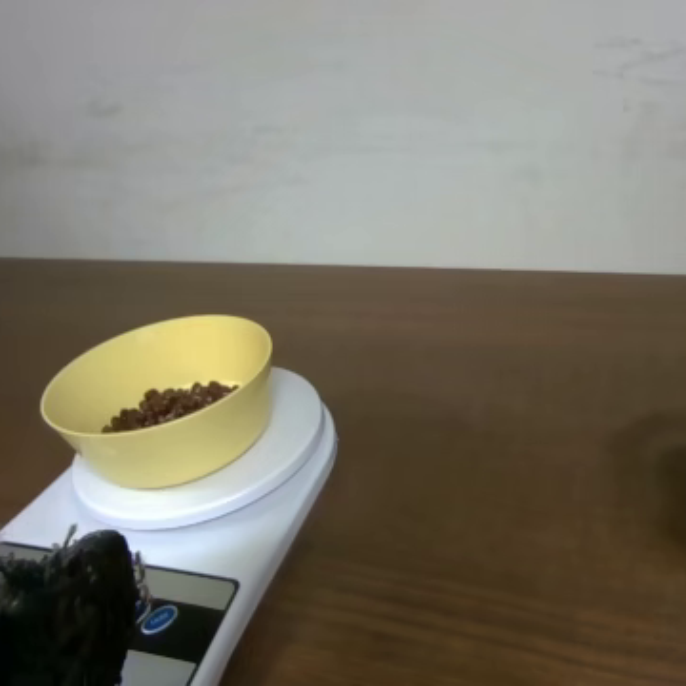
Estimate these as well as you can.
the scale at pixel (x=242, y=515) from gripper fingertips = 24.9 cm
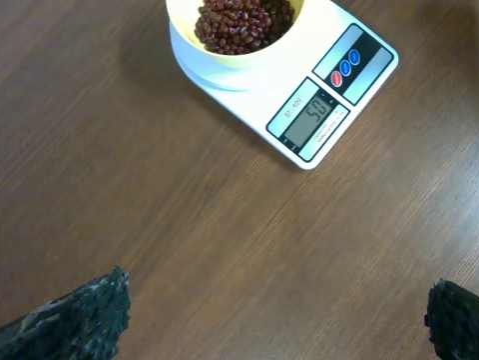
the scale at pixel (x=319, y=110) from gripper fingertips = 24.9 cm
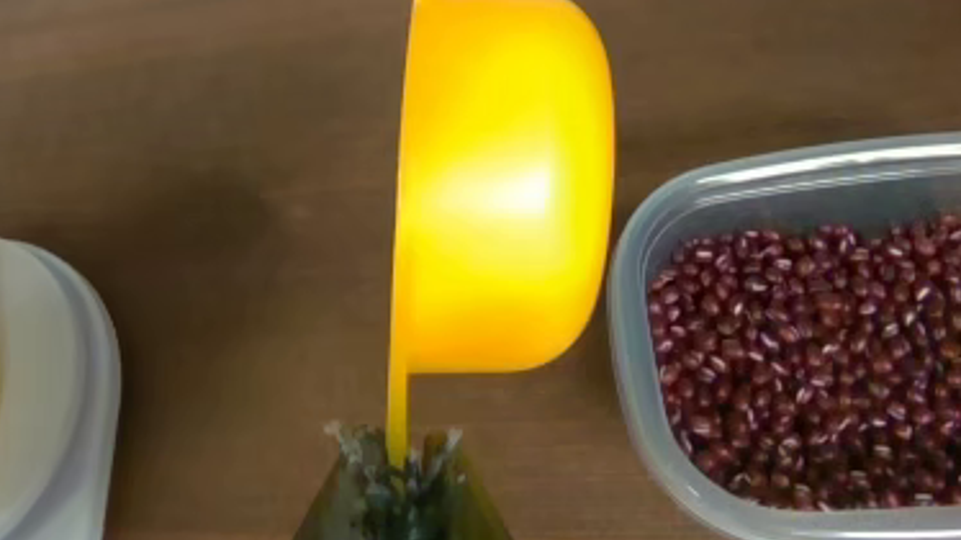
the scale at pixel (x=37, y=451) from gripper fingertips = 26.0 cm
